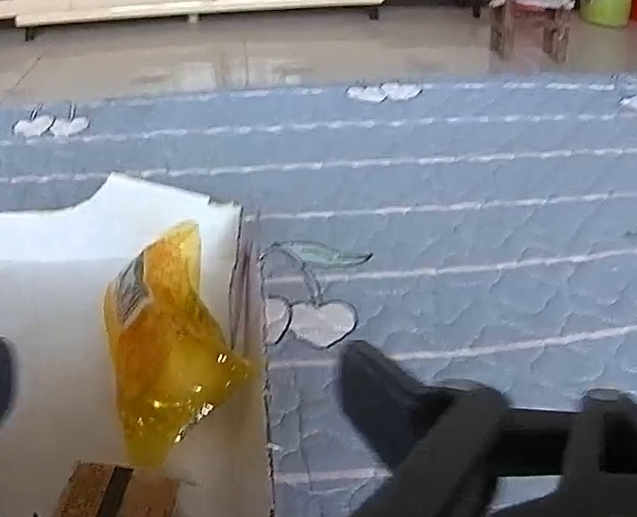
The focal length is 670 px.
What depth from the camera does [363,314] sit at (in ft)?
1.192

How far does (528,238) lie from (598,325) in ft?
0.290

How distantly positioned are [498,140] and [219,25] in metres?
2.188

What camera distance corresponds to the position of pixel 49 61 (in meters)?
2.214

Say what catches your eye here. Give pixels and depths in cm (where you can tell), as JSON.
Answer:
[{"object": "white box", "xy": [52, 286]}, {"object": "quilt", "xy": [529, 205], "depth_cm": 46.0}, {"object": "yellow packet", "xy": [171, 340]}, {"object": "brown packet", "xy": [115, 497]}]

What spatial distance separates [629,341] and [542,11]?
6.596 ft

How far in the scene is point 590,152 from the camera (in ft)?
1.730

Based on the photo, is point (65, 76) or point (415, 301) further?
point (65, 76)

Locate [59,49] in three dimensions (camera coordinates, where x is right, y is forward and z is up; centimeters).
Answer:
(-96.4, 231.2, 79.0)

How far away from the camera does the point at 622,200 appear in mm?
468

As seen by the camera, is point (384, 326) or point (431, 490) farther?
point (384, 326)

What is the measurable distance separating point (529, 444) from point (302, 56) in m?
2.241

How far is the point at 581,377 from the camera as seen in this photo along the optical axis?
325mm

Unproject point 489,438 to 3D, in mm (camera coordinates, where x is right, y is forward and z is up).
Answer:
(23, 84, -24)

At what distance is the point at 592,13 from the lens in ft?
8.450

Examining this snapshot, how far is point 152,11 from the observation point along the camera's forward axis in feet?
7.844

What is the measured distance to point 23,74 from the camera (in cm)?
209.8
